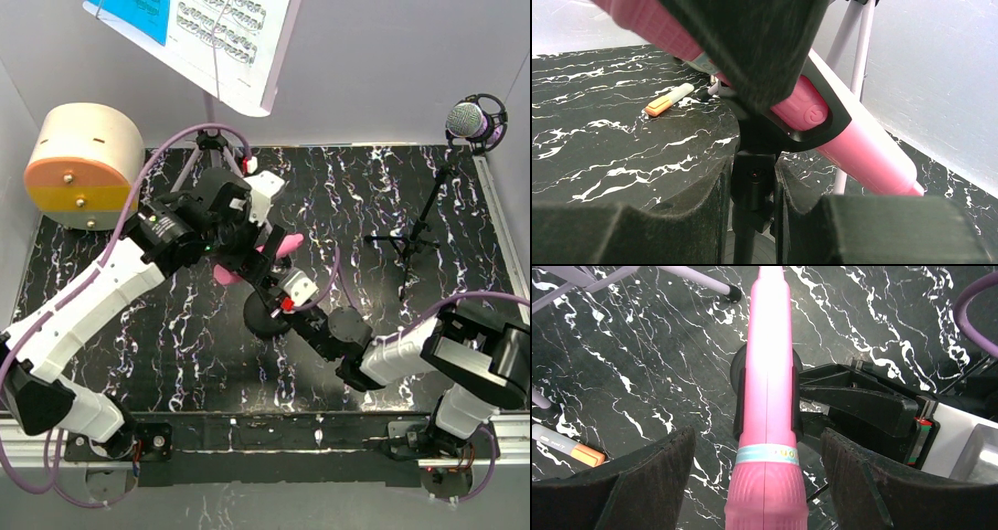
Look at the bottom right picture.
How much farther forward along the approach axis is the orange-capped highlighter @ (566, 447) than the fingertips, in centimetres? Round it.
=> About 10 centimetres.
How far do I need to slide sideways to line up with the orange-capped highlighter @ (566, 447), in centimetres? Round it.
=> 31 centimetres to the left.
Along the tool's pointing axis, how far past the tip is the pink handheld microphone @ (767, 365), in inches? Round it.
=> About 1 inch.
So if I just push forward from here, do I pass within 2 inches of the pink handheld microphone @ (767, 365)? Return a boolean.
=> True
